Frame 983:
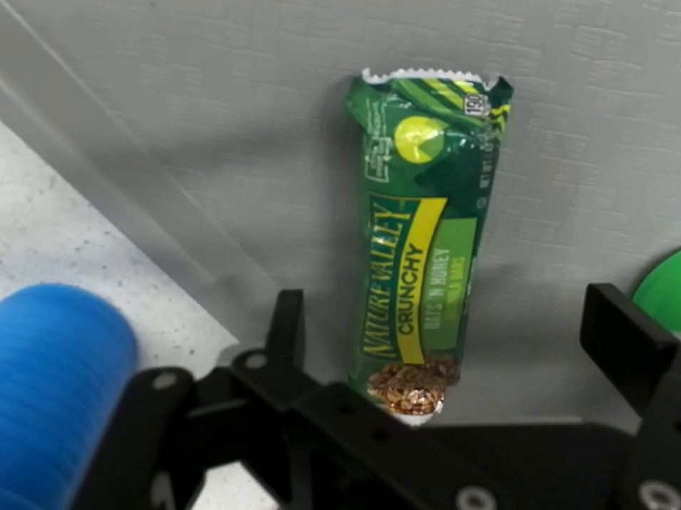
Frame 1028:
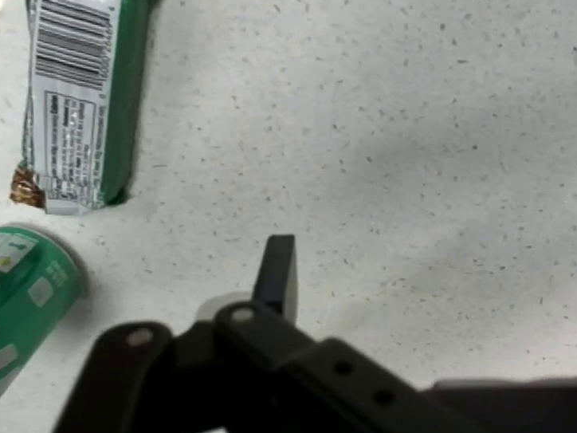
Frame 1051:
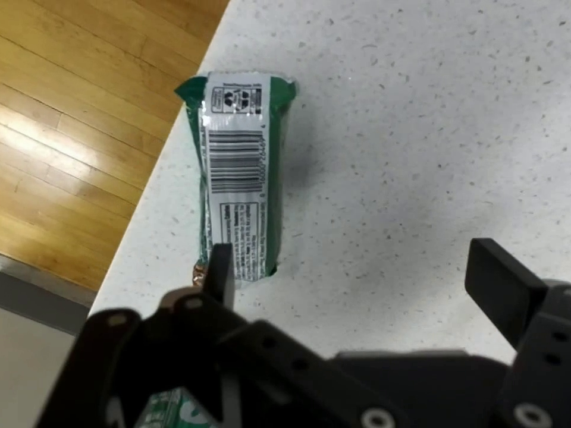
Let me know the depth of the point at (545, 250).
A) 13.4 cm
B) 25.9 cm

B

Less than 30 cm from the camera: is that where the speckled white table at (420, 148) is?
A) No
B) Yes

B

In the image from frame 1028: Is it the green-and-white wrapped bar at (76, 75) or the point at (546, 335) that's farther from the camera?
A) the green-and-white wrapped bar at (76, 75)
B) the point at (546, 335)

B

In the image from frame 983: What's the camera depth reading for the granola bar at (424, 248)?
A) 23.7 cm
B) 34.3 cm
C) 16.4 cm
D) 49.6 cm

C

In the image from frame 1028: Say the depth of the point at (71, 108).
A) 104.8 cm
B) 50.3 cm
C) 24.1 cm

C

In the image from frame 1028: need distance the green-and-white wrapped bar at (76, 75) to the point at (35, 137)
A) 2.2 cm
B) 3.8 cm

B

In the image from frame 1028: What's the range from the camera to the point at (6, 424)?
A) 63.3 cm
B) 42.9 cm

B

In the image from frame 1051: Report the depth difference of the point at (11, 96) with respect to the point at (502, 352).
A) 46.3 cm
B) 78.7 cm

B

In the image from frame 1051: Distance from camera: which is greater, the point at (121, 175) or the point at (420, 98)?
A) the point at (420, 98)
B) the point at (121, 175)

B

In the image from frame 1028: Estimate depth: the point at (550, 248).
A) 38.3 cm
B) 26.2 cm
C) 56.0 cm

B

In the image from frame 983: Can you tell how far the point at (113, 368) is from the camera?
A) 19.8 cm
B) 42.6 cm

A

